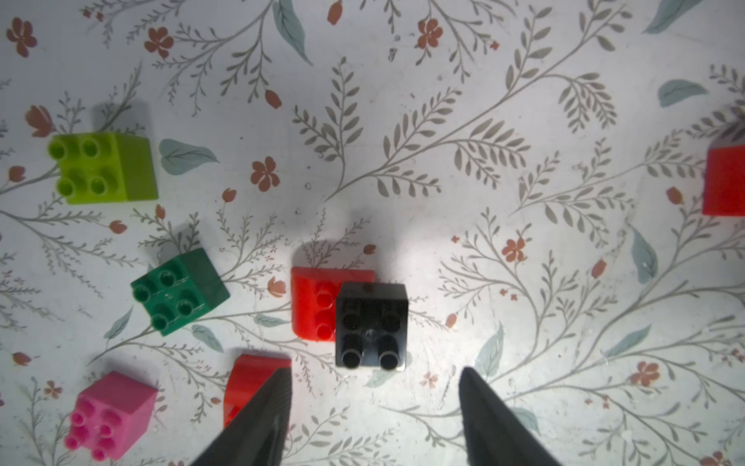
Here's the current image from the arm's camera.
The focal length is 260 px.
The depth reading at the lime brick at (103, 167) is 5.0 in.
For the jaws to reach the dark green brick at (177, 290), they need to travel 4.0 in left, 0.1 in up and 1.8 in forward.
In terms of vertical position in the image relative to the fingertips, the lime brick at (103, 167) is further up.
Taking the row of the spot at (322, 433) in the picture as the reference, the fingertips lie above it.
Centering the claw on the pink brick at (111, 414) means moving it 5.8 in left and 2.5 in down.
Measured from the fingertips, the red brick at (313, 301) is 2.0 in away.
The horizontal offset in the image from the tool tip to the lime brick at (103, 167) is 5.2 in left.
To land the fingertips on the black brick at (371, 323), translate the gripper 0.0 in left, 0.1 in up and 0.9 in forward.
